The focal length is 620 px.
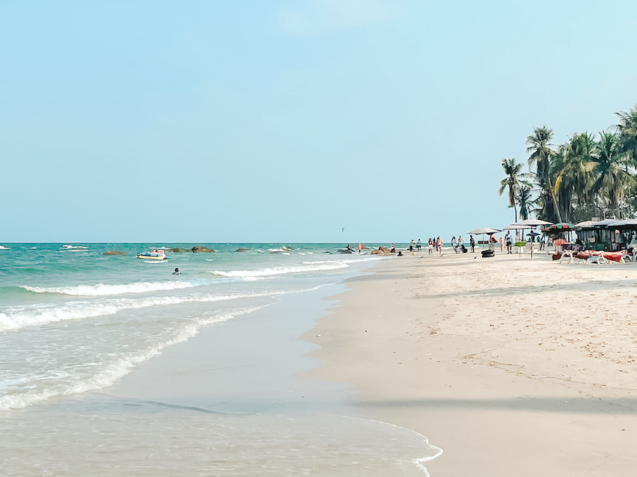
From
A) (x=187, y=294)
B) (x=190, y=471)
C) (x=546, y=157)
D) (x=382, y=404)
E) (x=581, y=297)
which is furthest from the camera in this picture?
(x=546, y=157)

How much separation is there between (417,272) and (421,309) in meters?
18.7

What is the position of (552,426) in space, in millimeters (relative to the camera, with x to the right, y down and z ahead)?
(2127, 1714, 5629)

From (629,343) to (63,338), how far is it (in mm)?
10308

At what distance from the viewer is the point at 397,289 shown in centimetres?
2302

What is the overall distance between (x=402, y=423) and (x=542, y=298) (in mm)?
10235

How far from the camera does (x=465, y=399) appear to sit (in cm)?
681

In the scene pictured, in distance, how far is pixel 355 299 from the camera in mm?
20108

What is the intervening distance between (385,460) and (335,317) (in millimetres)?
10516

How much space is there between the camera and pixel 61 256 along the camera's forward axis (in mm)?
76664

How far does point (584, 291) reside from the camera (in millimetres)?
16029

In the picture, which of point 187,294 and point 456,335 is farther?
point 187,294

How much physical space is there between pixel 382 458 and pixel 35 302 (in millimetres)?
18785

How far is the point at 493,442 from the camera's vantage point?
17.5 feet

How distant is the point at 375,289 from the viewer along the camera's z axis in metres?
23.6

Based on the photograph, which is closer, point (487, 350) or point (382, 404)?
point (382, 404)

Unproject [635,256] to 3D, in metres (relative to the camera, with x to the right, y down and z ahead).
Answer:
(16.57, 0.98, 32.57)

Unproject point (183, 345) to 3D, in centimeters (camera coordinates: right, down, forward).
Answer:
(-252, 200, 1148)

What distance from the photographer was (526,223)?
4508 centimetres

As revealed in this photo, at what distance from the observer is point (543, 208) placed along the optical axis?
7864cm

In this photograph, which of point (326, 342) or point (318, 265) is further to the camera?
point (318, 265)

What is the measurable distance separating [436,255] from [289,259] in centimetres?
1614

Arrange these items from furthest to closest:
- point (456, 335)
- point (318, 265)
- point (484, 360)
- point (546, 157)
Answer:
1. point (546, 157)
2. point (318, 265)
3. point (456, 335)
4. point (484, 360)
